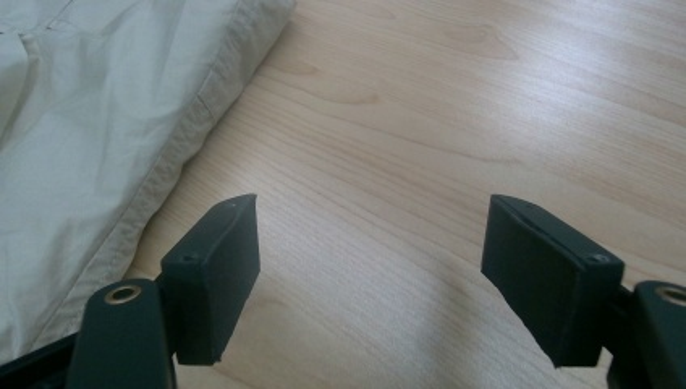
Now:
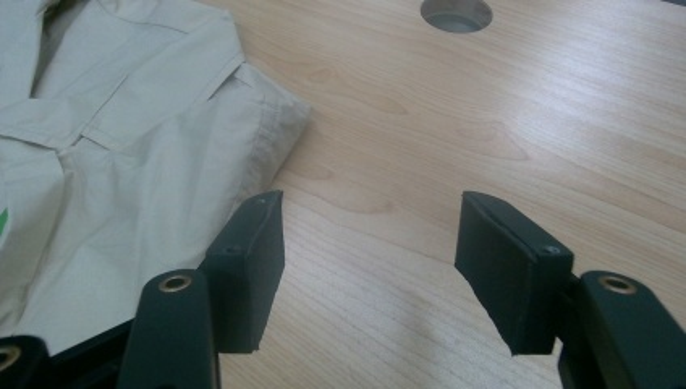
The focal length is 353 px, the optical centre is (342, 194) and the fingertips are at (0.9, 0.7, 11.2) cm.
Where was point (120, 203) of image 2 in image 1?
[87, 74]
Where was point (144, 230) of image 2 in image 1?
[112, 89]
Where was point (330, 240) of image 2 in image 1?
[315, 128]
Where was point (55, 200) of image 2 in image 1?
[18, 80]
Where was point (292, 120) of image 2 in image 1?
[273, 5]
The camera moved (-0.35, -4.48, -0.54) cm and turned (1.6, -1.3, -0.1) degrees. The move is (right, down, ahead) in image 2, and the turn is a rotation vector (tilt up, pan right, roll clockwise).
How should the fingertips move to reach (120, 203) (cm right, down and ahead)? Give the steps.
Same point in image 1: (87, 74)
Lens distortion: small
Corrected for the turn = (87, 74) rotated by (-1.6, 1.3, 0.1) degrees = (101, 86)
Disparity in y = 86 - 203 = -117 px
Pixels from centre = 86 - 194 = -108 px
Depth = (focal length * move down - pixels from centre * move ahead) / disparity = (353 * (-4.48) - (-108) * (-0.54)) / (-117) = (-1581.44 - 58.32) / (-117) = -1639.76 / (-117) = 14.0 cm
Right of the camera = (x - centre x) * depth / focal length = (120 - 342) * 14.0 / 353 = -8.8 cm
Down from the camera = (y - centre y) * depth / focal length = (203 - 194) * 14.0 / 353 = 0.4 cm
From the fingertips = (right, down, depth) - fingertips = (-8.8, 0.4, 14.0) - (0.9, 0.7, 11.2) = (-9.7, -0.3, 2.8) cm
Between the fingers? no
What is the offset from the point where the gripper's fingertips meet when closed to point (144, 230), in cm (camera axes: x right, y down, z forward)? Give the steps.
Same point in image 1: (112, 89)
Lens distortion: small
Corrected for the turn = (112, 89) rotated by (-1.6, 1.3, 0.1) degrees = (125, 101)
Disparity in y = 101 - 230 = -129 px
Pixels from centre = 101 - 194 = -93 px
Depth = (focal length * move down - pixels from centre * move ahead) / disparity = (353 * (-4.48) - (-93) * (-0.54)) / (-129) = (-1581.44 - 50.22) / (-129) = -1631.66 / (-129) = 12.6 cm
Right of the camera = (x - centre x) * depth / focal length = (144 - 342) * 12.6 / 353 = -7.1 cm
Down from the camera = (y - centre y) * depth / focal length = (230 - 194) * 12.6 / 353 = 1.3 cm
From the fingertips = (right, down, depth) - fingertips = (-7.1, 1.3, 12.6) - (0.9, 0.7, 11.2) = (-8.0, 0.6, 1.4) cm
Between the fingers? no
